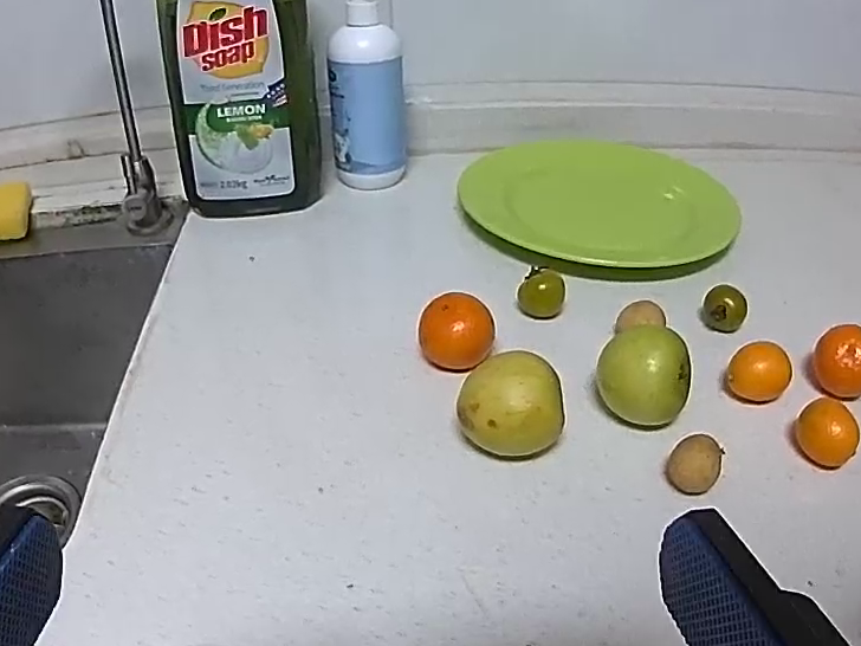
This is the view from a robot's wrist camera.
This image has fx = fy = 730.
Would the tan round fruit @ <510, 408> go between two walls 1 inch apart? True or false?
False
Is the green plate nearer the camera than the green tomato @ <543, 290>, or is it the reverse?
The green tomato is nearer.
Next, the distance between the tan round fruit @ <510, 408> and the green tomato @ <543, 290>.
My estimate is 5.0 inches.
